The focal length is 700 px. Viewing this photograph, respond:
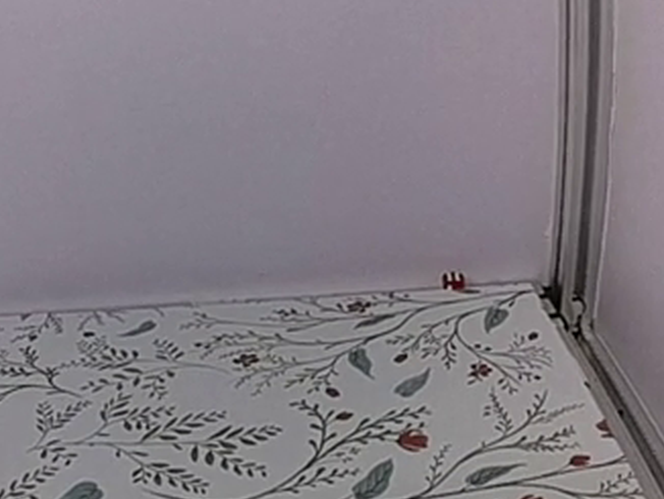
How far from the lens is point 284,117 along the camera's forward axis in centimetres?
47.2

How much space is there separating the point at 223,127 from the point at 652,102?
0.282 meters

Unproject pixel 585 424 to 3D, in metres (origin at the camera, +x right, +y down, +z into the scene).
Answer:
(0.134, 0.091, 0.343)

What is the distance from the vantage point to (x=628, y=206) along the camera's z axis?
43.2 cm

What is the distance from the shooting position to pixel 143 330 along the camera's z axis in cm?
46.6

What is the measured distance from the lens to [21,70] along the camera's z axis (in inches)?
17.77

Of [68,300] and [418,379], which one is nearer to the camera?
[418,379]

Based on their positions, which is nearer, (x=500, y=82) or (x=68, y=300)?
(x=500, y=82)

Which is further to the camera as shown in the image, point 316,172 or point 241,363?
point 316,172

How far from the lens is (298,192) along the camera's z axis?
0.492 metres

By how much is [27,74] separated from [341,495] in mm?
356

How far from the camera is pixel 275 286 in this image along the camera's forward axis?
51.7cm

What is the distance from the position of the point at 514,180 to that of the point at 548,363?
15.1 cm

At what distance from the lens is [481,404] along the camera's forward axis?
0.368m

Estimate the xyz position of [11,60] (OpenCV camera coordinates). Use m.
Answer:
(-0.227, -0.137, 0.448)

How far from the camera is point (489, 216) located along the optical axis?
504 millimetres

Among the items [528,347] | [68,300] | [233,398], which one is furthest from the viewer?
[68,300]

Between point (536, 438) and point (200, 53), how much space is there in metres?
0.322

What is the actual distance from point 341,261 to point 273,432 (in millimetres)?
182

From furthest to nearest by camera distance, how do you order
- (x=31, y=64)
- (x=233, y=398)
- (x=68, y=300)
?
(x=68, y=300), (x=31, y=64), (x=233, y=398)

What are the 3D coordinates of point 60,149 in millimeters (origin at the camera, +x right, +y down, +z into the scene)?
(-196, -74, 474)

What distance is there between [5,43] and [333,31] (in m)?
0.232

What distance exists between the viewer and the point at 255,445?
34.9 cm
